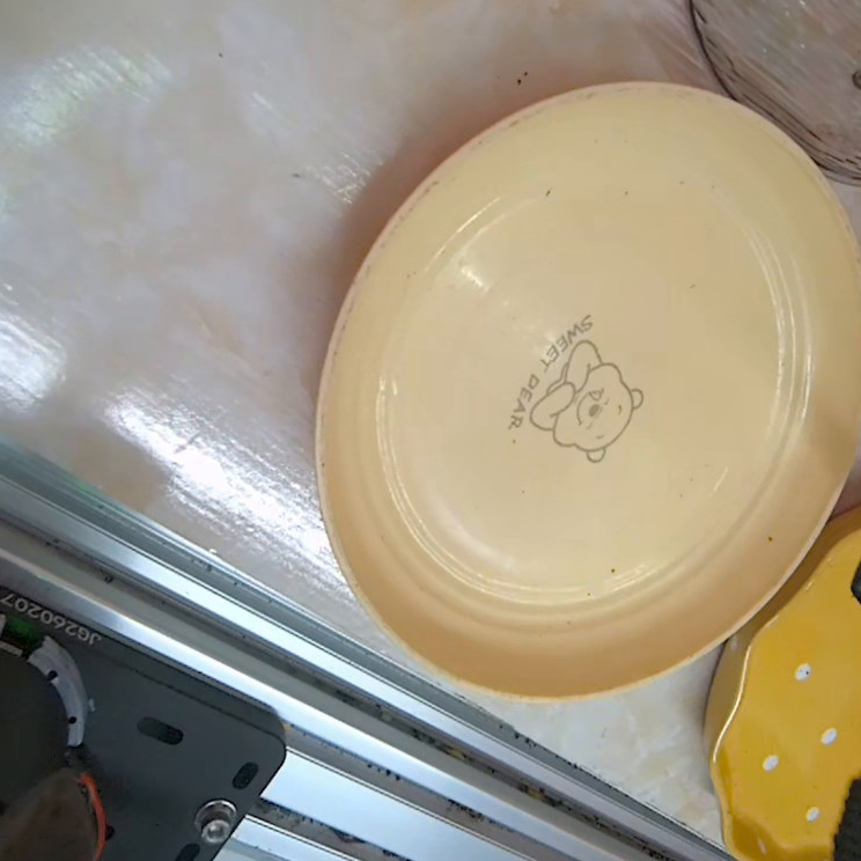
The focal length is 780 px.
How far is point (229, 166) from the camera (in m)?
0.226
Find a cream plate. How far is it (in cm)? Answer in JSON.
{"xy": [594, 387], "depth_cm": 28.2}
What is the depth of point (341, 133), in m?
0.232
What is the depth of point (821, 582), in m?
0.328
